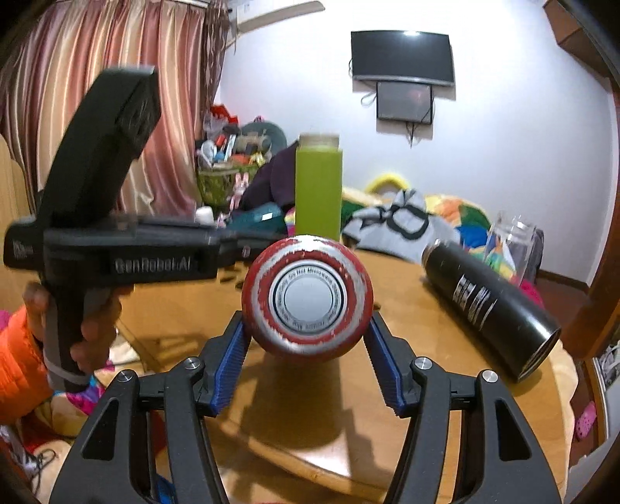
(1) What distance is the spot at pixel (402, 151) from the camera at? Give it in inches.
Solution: approx. 60.2 inches
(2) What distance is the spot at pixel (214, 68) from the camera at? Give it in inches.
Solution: approx. 65.7 inches
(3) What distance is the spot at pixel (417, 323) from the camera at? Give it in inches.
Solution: approx. 8.9 inches
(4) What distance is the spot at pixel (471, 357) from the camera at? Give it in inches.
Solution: approx. 6.8 inches
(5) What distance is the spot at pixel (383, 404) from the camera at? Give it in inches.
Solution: approx. 5.6 inches
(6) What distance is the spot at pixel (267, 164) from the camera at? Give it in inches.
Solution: approx. 42.4 inches
